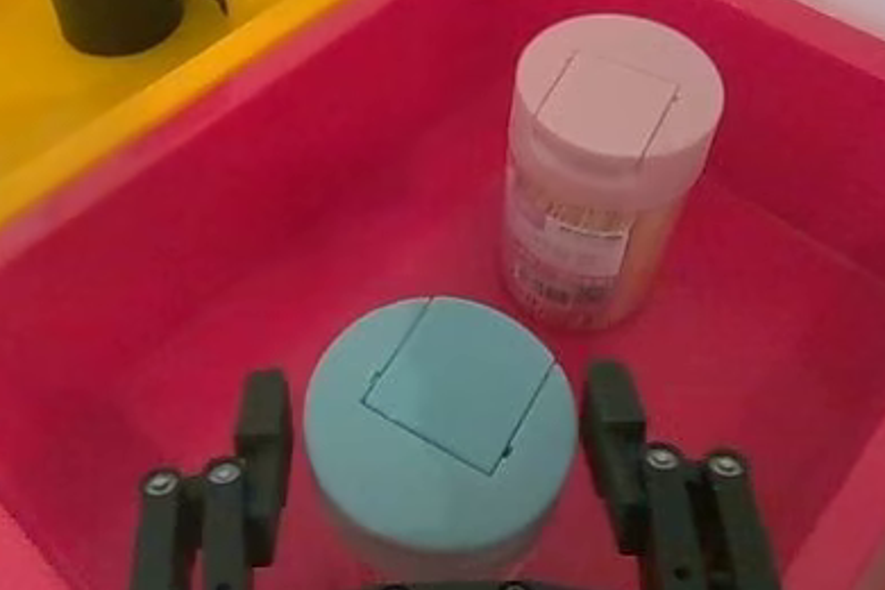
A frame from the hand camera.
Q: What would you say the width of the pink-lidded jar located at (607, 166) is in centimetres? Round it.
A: Probably around 4 centimetres.
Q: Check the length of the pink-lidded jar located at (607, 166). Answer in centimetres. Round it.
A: I'd guess 9 centimetres.
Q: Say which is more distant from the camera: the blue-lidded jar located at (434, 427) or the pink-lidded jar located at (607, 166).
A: The pink-lidded jar is the farther one.
